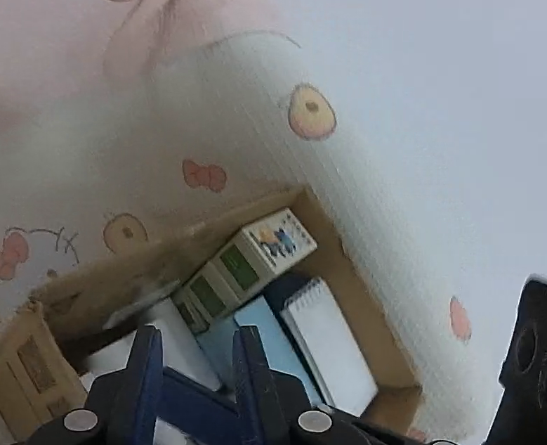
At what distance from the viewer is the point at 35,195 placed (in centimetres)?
38.9

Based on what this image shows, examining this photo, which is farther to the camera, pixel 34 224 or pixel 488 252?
pixel 488 252

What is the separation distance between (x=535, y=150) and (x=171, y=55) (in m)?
0.421

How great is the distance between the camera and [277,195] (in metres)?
0.364

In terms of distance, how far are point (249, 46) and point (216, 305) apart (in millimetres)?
248

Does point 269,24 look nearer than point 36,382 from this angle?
No

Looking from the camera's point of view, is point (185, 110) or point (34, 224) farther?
point (185, 110)

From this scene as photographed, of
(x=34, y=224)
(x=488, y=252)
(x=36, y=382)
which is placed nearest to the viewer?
(x=36, y=382)

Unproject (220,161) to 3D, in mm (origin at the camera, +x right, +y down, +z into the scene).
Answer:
(-54, -64, 445)

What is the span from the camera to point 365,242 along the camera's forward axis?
1.302ft

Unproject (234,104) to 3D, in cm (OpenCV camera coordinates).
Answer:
(-3.7, -11.7, 41.7)

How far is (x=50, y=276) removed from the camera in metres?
0.365

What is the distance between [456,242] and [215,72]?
0.984ft

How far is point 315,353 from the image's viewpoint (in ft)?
1.163

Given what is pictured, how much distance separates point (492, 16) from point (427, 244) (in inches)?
10.74

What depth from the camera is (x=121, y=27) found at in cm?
43.7

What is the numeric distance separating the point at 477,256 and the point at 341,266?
0.535 feet

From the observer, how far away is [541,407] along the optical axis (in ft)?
0.258

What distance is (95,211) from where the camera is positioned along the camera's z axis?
436 mm

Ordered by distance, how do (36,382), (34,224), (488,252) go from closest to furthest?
1. (36,382)
2. (34,224)
3. (488,252)

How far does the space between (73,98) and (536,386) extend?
0.504 m

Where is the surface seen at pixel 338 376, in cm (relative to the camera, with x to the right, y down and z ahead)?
(6.0, 13.5, 36.3)

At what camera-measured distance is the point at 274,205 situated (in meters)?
0.373
